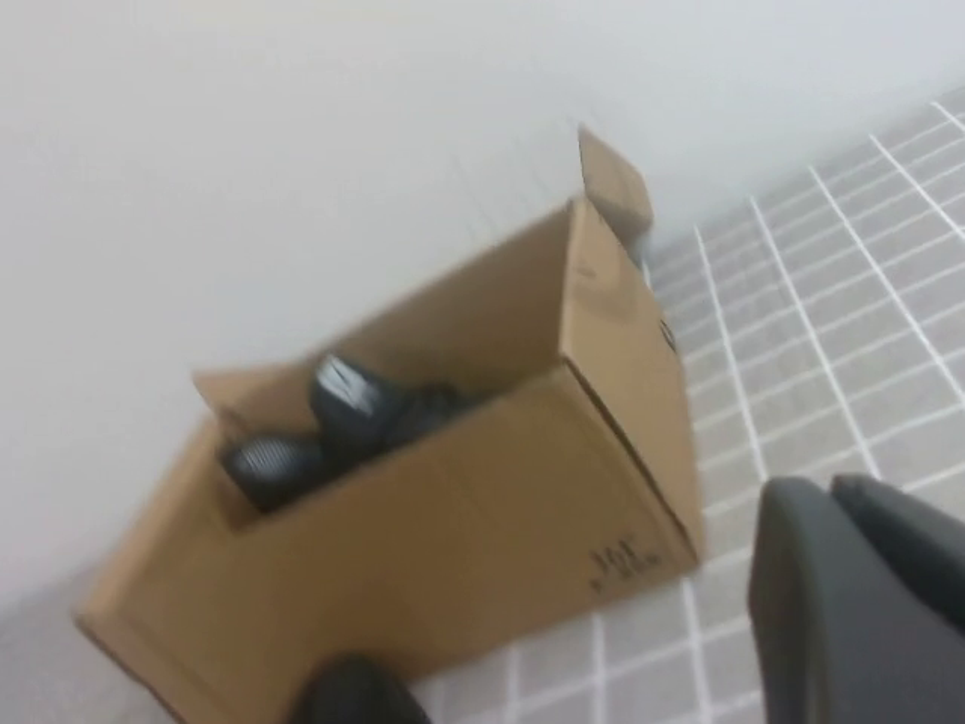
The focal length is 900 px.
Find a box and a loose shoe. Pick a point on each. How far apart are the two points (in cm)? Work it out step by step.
Box: pixel (454, 560), depth ≈ 44.1 cm
Loose shoe: pixel (355, 699), depth ≈ 43.5 cm
Offset in the image plane ≈ 8.0 cm
Depth offset = 44.1 - 43.5 = 0.6 cm
Total distance = √(offset in the image plane² + depth offset²) = √(8.0² + 0.6²) = 8.0 cm
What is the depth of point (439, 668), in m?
0.48
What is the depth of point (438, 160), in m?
0.75
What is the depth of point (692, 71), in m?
0.70
